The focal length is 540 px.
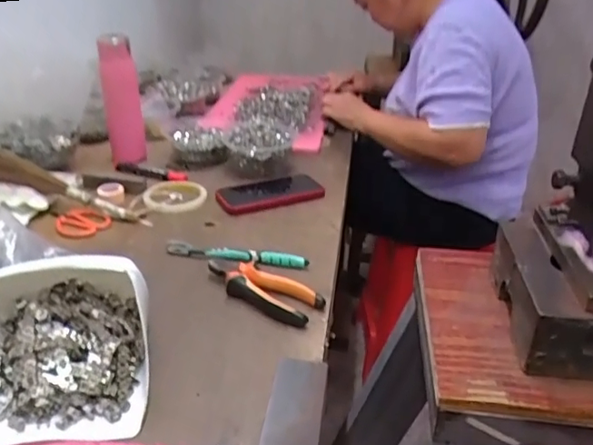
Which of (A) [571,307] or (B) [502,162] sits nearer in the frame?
(A) [571,307]

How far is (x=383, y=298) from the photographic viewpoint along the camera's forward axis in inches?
57.73

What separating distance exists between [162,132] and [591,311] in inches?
29.59

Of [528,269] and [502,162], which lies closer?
[528,269]

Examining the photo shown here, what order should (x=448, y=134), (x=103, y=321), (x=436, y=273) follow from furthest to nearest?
(x=448, y=134) > (x=436, y=273) > (x=103, y=321)

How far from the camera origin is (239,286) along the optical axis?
0.63 meters

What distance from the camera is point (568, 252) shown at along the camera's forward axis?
645 millimetres

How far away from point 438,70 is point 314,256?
546 mm

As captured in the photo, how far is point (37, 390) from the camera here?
466 mm

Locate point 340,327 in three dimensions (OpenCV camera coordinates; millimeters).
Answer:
(134, 322, 1666)

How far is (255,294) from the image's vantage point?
61.5cm

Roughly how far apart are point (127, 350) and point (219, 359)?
0.294 feet

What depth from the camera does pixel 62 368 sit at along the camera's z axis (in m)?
0.48

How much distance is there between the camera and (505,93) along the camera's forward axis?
1111mm

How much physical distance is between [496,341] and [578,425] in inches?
4.69

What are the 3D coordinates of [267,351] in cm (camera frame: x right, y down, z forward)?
(-2.9, 13.1, 54.9)

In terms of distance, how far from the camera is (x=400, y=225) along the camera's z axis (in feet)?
4.18

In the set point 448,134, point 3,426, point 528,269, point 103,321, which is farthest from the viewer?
point 448,134

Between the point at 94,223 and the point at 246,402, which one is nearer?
the point at 246,402

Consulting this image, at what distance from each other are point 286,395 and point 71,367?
0.19 m

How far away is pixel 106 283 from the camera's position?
1.857 ft

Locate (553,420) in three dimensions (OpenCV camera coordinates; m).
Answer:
(0.258, 0.198, 0.545)

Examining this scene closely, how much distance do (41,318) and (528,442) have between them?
497 millimetres
